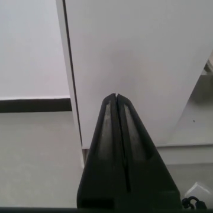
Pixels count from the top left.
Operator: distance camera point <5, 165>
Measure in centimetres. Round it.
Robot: 52
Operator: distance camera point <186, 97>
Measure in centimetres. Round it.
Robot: 34
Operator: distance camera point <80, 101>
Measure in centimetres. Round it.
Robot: 32
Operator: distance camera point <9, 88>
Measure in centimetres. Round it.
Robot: 56
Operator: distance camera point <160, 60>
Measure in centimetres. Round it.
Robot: 28
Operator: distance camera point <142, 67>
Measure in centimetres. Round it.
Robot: 29
